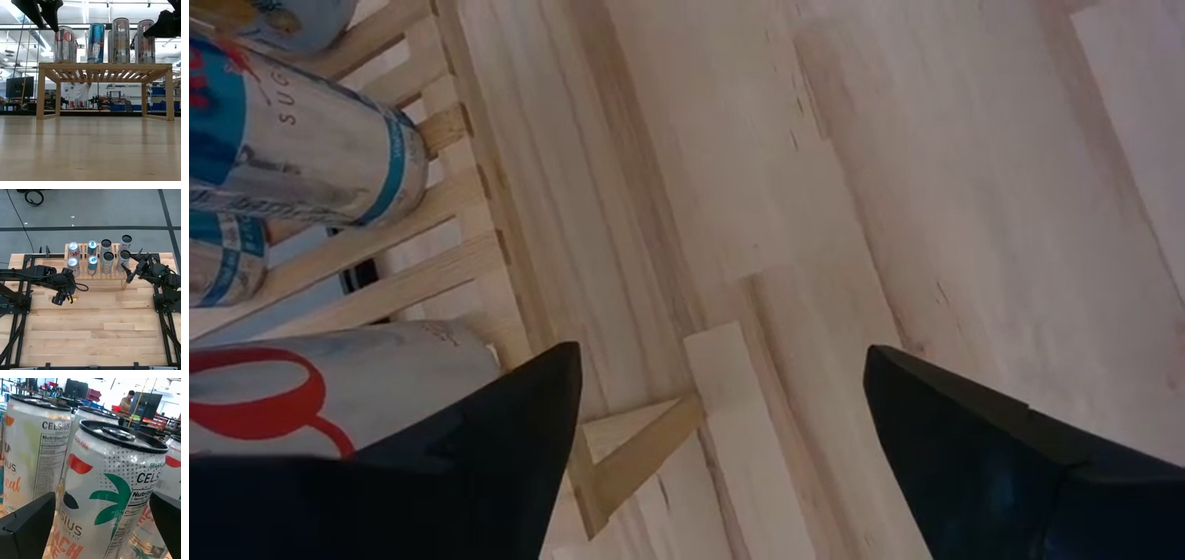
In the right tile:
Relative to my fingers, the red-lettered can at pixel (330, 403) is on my left.
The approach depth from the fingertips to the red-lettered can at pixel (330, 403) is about 0.3 in.
